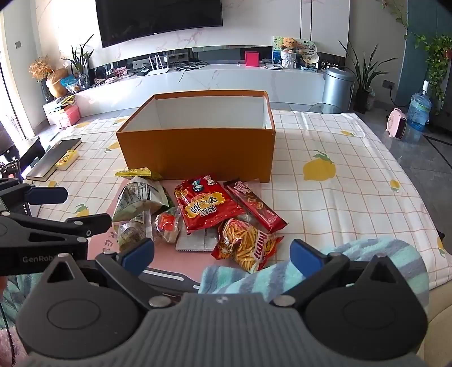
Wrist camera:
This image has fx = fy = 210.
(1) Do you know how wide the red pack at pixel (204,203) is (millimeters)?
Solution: 77 mm
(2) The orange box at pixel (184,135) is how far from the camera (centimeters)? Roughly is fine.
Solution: 35 cm
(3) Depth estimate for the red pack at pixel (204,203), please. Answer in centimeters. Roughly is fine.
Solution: 32 cm
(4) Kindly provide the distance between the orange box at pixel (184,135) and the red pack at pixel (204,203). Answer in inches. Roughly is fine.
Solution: 5 in
